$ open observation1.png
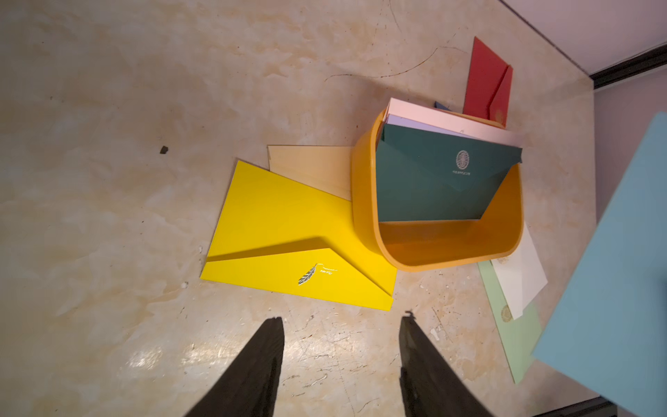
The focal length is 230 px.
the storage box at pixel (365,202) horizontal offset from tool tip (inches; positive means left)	-1.2
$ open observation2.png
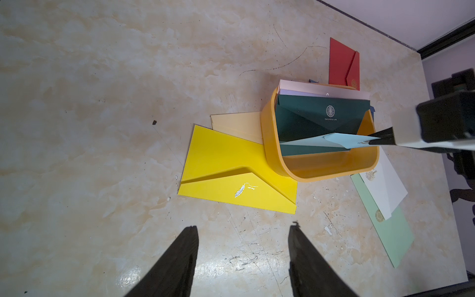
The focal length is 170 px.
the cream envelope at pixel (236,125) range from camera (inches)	12.6
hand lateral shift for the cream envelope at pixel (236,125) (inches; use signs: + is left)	+0.2
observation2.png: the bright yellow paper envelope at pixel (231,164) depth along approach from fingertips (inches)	7.4
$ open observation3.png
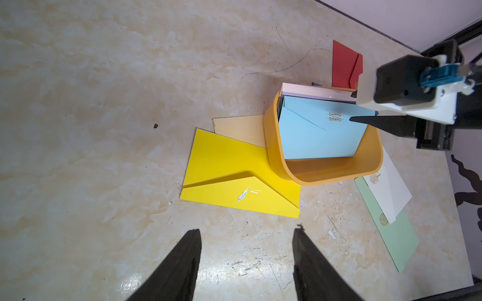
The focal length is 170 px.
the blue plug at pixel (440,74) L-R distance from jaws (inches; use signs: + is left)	-6.2
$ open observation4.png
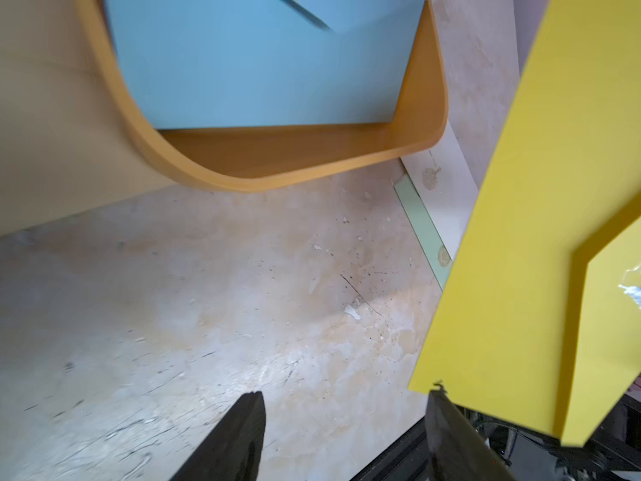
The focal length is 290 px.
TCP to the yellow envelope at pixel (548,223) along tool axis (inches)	2.1
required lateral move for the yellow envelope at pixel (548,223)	right
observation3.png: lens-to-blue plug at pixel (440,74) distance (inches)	5.2
